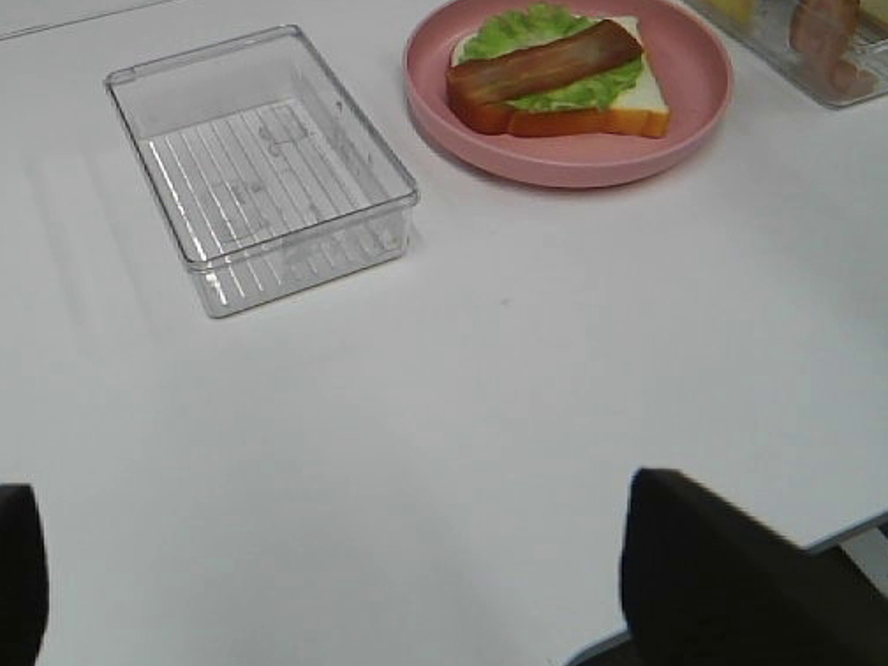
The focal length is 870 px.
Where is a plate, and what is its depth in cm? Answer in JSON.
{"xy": [689, 60], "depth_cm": 58.5}
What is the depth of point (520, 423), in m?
0.424
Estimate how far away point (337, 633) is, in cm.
36.0
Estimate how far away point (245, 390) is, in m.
0.444
